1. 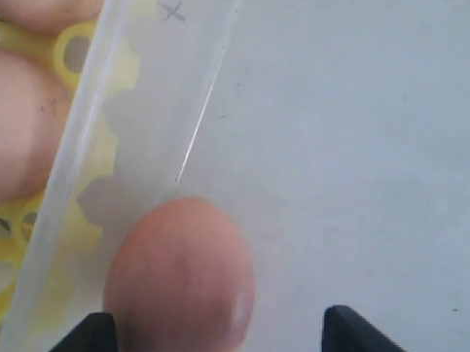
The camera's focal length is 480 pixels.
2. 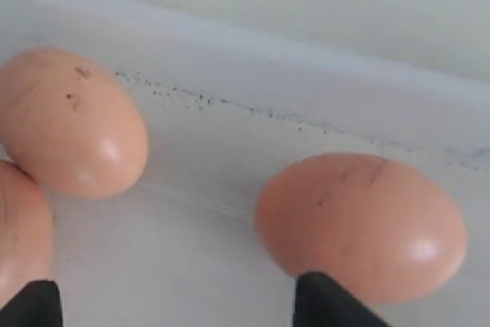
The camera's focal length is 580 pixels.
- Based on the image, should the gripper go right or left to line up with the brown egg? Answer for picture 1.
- Left.
